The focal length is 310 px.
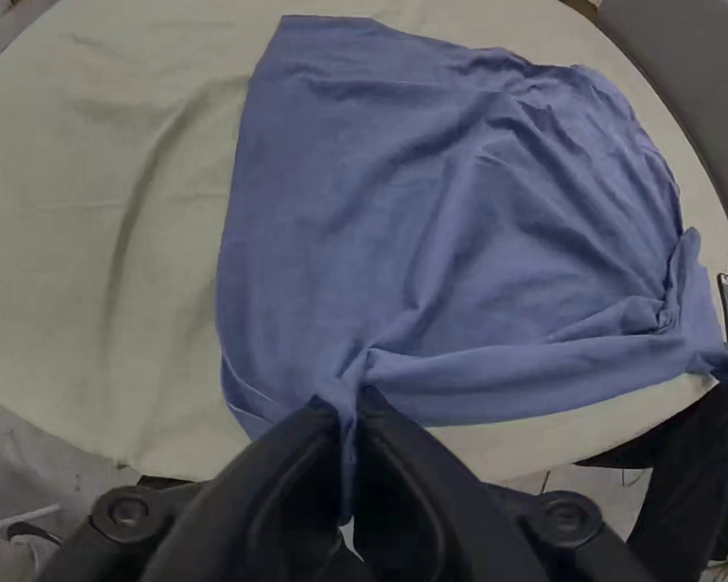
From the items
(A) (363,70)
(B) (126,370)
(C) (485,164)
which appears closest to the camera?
(B) (126,370)

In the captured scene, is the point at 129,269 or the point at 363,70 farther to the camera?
the point at 363,70

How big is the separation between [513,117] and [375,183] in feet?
0.582

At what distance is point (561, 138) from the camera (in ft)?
0.936

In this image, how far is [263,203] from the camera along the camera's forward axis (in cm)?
21.4

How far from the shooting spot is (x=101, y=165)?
0.194m

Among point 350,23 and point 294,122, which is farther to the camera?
point 350,23

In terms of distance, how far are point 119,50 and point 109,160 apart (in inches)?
9.31

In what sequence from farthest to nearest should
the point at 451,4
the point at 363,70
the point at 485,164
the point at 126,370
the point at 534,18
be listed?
the point at 534,18 > the point at 451,4 > the point at 363,70 > the point at 485,164 > the point at 126,370

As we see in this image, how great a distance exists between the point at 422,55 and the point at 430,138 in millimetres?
172

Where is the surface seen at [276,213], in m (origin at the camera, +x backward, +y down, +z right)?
(-0.214, -0.056, -0.063)

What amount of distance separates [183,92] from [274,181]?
15.6 centimetres

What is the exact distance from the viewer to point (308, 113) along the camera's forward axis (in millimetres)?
243

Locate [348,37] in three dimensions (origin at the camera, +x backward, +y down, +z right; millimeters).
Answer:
(-294, -309, -16)

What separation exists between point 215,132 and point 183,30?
24.3cm

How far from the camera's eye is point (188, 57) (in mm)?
247

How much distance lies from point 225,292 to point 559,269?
248 mm

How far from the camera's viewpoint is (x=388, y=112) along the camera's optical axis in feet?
0.852

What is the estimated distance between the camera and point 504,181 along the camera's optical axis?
0.738 feet

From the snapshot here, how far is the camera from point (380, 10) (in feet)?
1.117

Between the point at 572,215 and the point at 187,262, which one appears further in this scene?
the point at 572,215

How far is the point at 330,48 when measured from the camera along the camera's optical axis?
0.279 m

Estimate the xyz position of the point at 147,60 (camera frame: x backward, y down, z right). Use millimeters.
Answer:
(-238, -270, -261)
